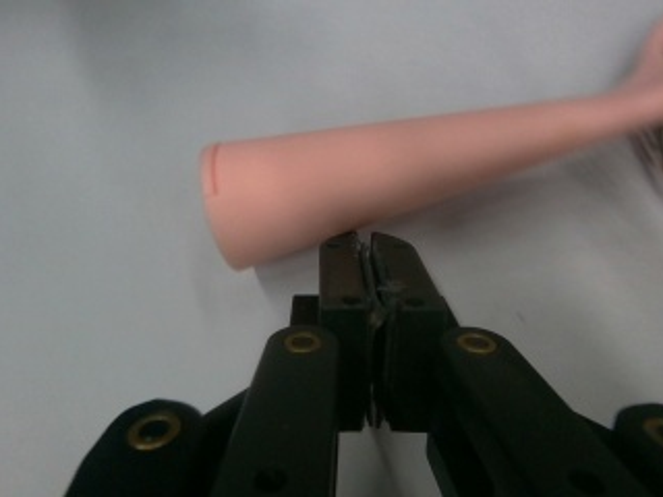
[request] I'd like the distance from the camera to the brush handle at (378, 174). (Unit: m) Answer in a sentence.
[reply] The camera's distance to the brush handle at (378, 174) comes out to 0.089 metres.
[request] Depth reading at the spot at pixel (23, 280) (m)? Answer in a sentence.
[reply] In camera coordinates, the spot at pixel (23, 280) has a depth of 0.120 metres.
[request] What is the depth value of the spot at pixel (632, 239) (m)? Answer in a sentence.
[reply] The spot at pixel (632, 239) sits 0.116 metres from the camera.
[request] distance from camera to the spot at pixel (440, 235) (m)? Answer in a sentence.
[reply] The distance from the camera to the spot at pixel (440, 235) is 0.119 metres.
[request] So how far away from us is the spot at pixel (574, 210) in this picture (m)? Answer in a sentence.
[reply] In camera coordinates, the spot at pixel (574, 210) has a depth of 0.120 metres.
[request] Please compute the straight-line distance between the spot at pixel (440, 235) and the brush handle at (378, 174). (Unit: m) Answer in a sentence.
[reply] The straight-line distance between the spot at pixel (440, 235) and the brush handle at (378, 174) is 0.037 metres.
